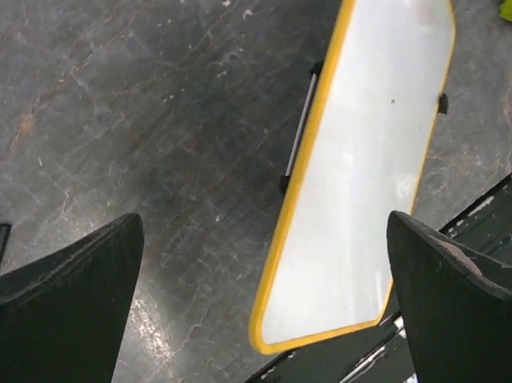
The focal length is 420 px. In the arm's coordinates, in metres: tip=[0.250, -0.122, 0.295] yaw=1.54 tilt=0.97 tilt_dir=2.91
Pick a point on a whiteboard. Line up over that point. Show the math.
Whiteboard: at (360, 156)
Going straight down, the gripper lands at: (188, 203)
Error right in the image ≈ 0.110 m
Error up in the image ≈ 0.035 m
Image right, in the arm's axes = (cos(yaw), sin(yaw)) = (cos(1.54), sin(1.54)) = (0.031, 1.000)
Image up, in the arm's axes = (-sin(yaw), cos(yaw)) = (-1.000, 0.031)
Move = error right × image right + error up × image up = 0.110 × (0.031, 1.000) + 0.035 × (-1.000, 0.031) = (-0.032, 0.111) m
New position = tip + move = (0.250, -0.122) + (-0.032, 0.111) = (0.218, -0.011) m
Length of the move = √((-0.032)² + 0.111²) = 0.116 m
Lined up to begin with (within 0.02 m)? 0.116 ≥ 0.02, so no
